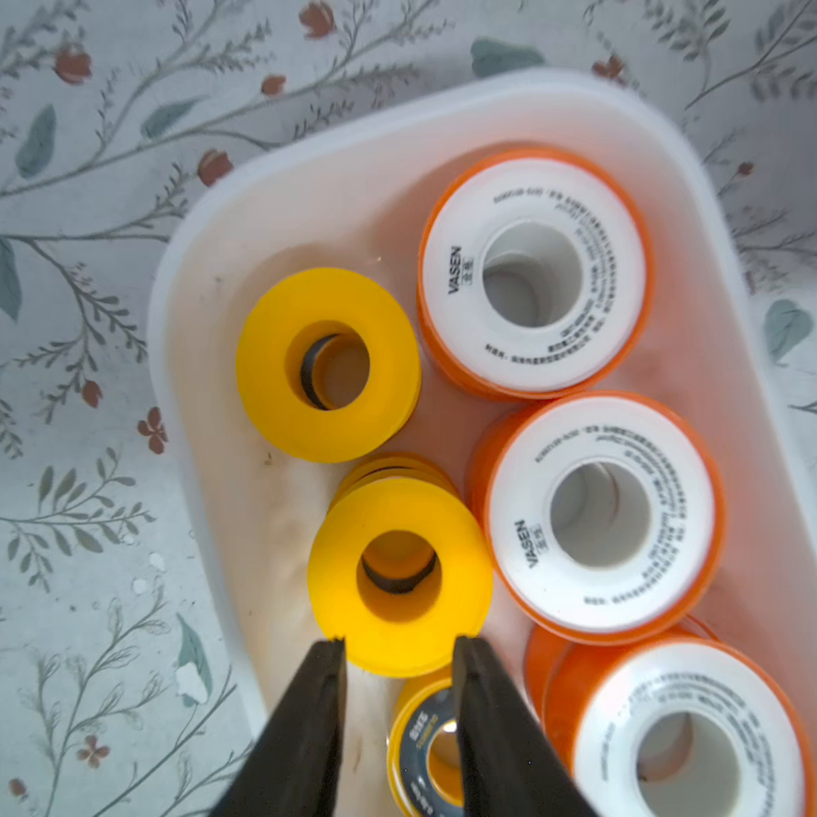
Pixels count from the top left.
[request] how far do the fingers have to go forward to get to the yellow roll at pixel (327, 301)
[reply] The yellow roll at pixel (327, 301): 7.5cm.
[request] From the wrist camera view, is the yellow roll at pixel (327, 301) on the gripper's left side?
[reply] Yep.
